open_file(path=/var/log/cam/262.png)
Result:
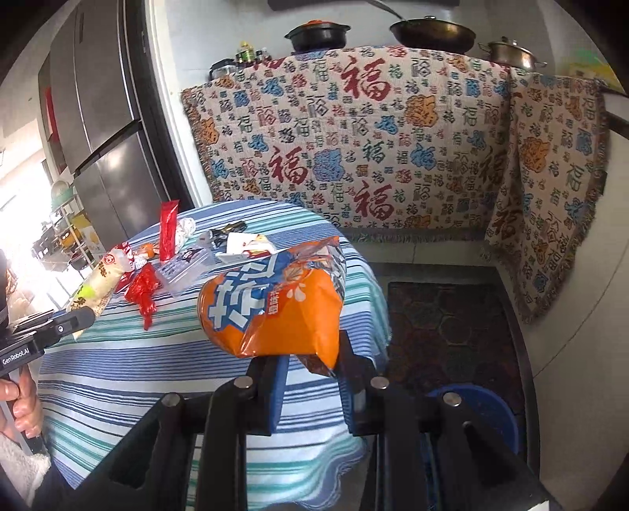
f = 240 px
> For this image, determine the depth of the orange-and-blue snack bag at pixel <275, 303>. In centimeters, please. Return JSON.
{"estimate_cm": 10.6}
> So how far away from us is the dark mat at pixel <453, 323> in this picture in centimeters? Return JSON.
{"estimate_cm": 71.2}
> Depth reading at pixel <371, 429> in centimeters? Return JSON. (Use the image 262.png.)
{"estimate_cm": 6.5}
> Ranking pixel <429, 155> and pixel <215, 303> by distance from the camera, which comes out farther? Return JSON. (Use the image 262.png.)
{"estimate": "pixel <429, 155>"}
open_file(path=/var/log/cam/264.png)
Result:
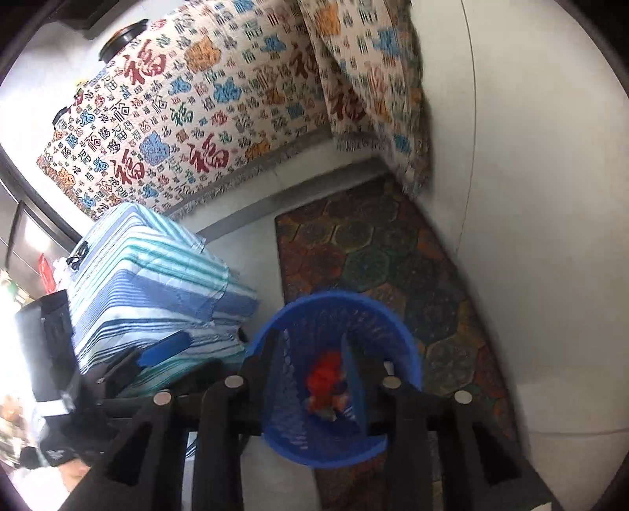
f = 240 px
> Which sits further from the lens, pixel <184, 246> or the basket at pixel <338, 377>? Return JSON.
{"estimate": "basket at pixel <338, 377>"}
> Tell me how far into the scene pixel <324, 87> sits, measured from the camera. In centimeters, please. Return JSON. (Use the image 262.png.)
{"estimate_cm": 47.8}
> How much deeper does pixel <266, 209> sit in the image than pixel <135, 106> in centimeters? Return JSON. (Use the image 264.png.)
{"estimate_cm": 47.0}
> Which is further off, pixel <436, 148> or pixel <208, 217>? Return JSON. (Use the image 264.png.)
{"estimate": "pixel <208, 217>"}
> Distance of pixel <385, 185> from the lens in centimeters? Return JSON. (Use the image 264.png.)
{"estimate_cm": 78.9}
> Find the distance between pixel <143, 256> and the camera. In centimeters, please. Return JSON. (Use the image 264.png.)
{"estimate_cm": 28.5}
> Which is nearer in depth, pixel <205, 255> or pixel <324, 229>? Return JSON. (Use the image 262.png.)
{"estimate": "pixel <205, 255>"}
